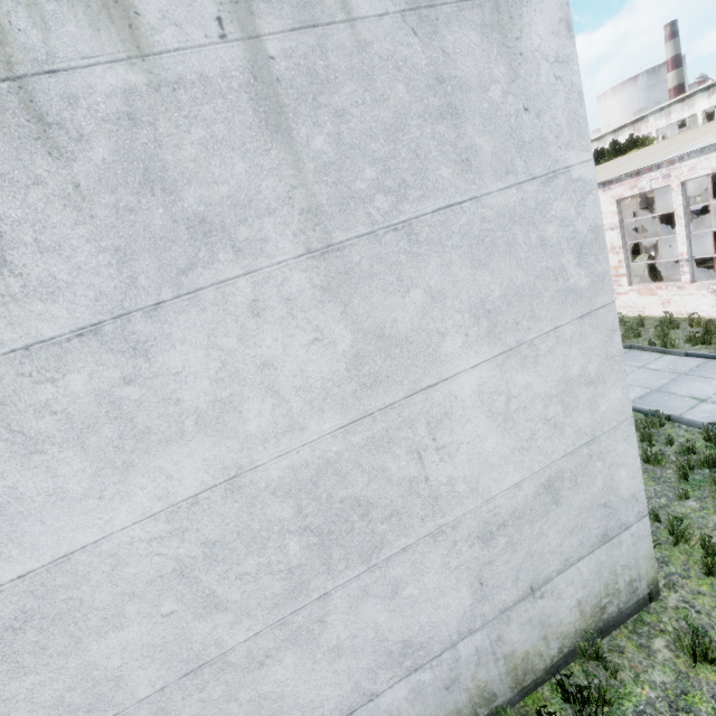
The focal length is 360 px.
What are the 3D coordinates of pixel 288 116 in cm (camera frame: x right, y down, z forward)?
(-48, -166, 246)

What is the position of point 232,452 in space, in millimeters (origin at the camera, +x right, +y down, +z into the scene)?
(-941, 707, 2676)

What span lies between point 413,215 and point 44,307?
259cm

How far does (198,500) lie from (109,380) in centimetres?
106

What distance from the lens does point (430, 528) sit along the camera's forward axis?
131 inches

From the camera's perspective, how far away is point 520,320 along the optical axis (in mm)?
3301

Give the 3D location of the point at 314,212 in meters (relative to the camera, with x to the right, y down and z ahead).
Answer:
(-0.31, -1.06, 2.61)

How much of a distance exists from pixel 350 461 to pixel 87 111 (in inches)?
115

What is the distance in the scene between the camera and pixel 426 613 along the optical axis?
11.3 ft

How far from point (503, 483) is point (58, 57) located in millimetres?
4568

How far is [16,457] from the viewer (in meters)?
2.27

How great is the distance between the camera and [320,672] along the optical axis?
3.19m

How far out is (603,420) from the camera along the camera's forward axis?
3812 mm

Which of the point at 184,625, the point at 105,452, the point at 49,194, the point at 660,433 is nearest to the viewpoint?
the point at 49,194

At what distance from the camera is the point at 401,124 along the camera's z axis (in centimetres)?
271

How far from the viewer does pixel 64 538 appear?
7.93ft

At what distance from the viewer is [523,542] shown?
3.71 metres

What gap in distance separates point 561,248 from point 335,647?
4.16 m

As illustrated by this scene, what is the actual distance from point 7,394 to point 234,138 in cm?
216

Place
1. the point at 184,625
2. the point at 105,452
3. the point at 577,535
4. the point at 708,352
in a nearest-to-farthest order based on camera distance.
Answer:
the point at 105,452 < the point at 184,625 < the point at 577,535 < the point at 708,352

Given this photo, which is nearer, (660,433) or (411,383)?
(411,383)

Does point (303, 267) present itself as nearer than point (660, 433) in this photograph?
Yes

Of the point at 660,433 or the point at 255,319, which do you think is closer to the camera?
the point at 255,319
